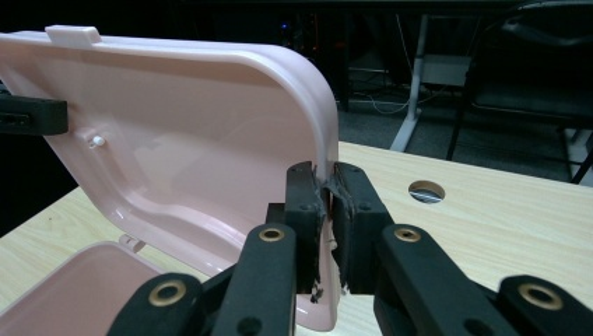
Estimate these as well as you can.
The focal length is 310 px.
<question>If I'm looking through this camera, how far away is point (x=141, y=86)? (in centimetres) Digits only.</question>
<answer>17.1</answer>
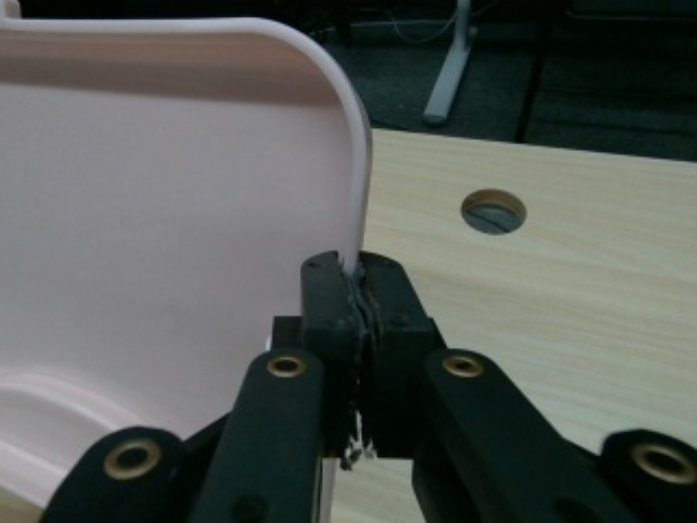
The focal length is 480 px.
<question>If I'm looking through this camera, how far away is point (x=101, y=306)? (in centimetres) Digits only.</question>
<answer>17.7</answer>
